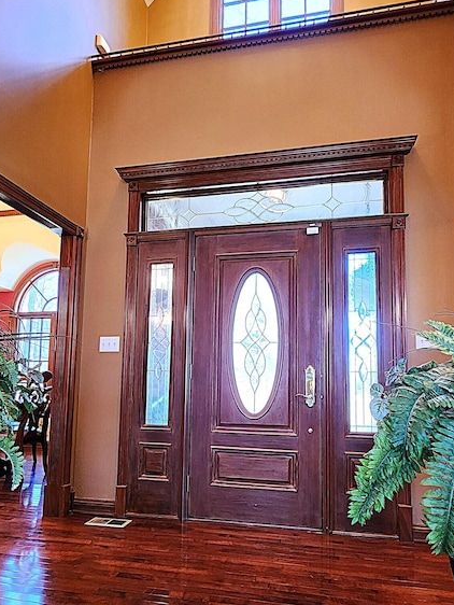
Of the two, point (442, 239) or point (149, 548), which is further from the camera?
point (442, 239)

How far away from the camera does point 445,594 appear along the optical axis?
196cm

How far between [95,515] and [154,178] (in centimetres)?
271

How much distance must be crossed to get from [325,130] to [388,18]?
3.10 ft

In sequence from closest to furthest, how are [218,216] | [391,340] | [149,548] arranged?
[149,548] < [391,340] < [218,216]

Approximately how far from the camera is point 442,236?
3.23 m

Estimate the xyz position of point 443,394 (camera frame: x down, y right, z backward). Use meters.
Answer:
(0.21, 0.50, -1.00)

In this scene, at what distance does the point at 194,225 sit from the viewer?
3.78 meters

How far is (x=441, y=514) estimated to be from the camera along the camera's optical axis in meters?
0.87

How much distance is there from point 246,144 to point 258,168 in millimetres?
231

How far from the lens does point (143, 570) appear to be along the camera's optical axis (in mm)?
2266

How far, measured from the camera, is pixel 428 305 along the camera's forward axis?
124 inches

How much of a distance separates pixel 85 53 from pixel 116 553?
3.83 meters

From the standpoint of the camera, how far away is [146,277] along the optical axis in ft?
12.3

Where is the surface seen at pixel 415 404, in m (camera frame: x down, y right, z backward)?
(0.24, 0.45, -1.04)

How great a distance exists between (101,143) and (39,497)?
3.16m

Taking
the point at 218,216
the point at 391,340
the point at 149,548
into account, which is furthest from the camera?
the point at 218,216

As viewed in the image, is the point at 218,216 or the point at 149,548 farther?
the point at 218,216

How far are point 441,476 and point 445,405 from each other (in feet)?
0.52

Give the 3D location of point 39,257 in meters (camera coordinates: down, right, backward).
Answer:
(-0.74, -3.28, -8.28)

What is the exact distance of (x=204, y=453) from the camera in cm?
334

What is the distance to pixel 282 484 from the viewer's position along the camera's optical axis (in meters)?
3.13

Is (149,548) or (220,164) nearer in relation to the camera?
(149,548)
